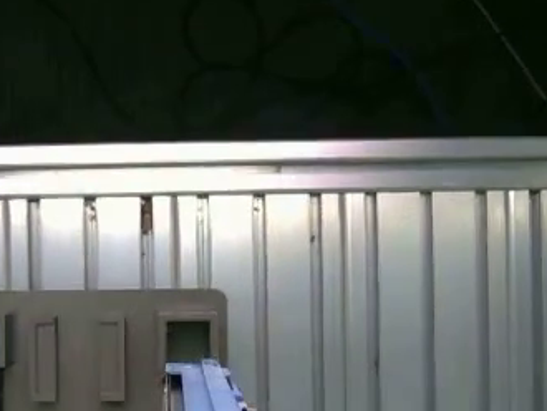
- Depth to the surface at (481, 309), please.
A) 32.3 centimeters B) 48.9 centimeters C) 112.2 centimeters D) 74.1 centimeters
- B
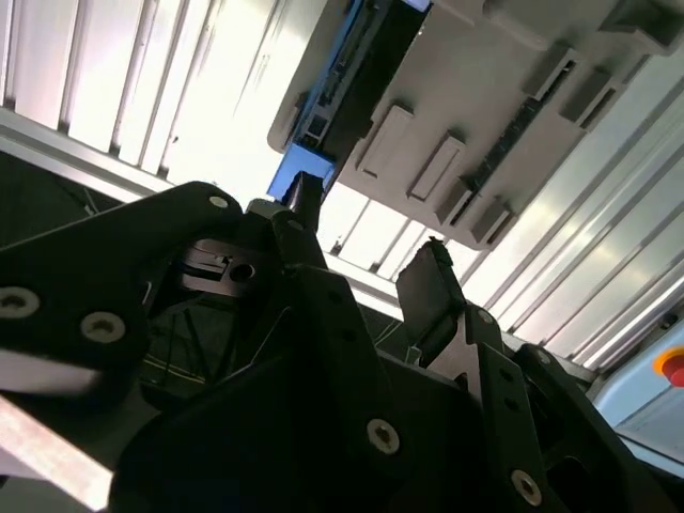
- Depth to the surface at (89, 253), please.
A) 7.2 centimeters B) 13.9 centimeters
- A
